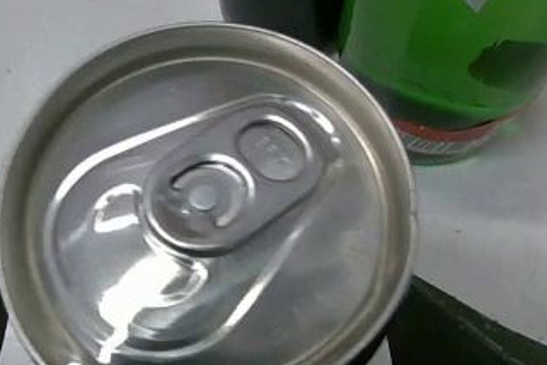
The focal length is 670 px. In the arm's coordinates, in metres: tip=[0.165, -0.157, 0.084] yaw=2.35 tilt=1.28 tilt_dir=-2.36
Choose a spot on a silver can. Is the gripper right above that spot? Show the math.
Silver can: at (207, 203)
Spot straight below the gripper: (194, 286)
Offset right in the image: about 0.004 m
Offset up in the image: about 0.004 m
Image right, in the arm's axes = (cos(yaw), sin(yaw)) = (cos(2.35), sin(2.35)) = (-0.703, 0.711)
Image up, in the arm's axes = (-sin(yaw), cos(yaw)) = (-0.711, -0.703)
Move = offset right * image right + offset up * image up = 0.004 * (-0.703, 0.711) + 0.004 * (-0.711, -0.703) = (-0.006, 0.000) m
Goal = tip + move = (0.165, -0.157) + (-0.006, 0.000) = (0.159, -0.157) m
Distance to move = sqrt((-0.006)^2 + 0.000^2) = 0.006 m
Lined up (within 0.02 m)? 0.006 < 0.02, so yes
